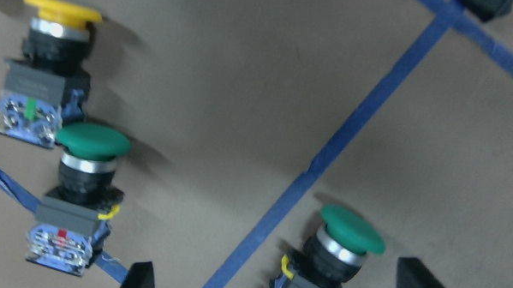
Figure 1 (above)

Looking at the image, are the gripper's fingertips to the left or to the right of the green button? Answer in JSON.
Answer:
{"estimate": "left"}
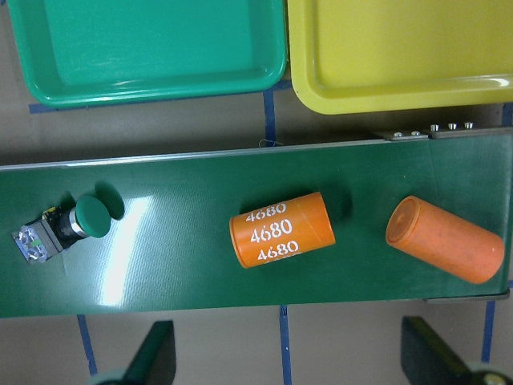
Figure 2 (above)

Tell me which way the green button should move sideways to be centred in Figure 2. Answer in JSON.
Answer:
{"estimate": "right"}
